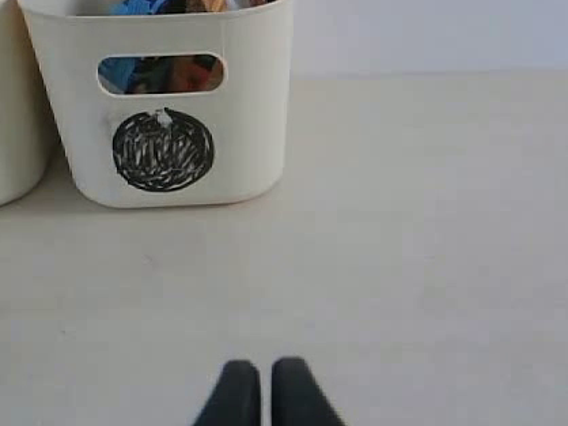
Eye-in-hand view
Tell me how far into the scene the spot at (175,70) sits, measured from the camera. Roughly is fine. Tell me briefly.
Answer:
Around 48 centimeters.
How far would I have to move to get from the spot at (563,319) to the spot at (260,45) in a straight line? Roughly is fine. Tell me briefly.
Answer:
My estimate is 24 centimeters.
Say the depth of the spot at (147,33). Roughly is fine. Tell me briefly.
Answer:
Depth: 39 centimeters.
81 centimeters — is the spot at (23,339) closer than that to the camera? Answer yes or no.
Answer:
Yes.
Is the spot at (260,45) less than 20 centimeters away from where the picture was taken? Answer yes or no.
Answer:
No.
